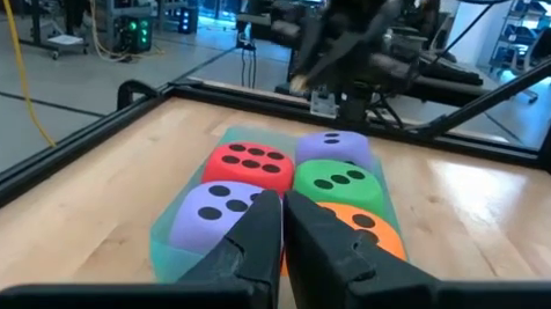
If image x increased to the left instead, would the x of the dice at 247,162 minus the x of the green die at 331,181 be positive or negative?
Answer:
positive
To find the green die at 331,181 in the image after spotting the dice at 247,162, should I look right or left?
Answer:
right
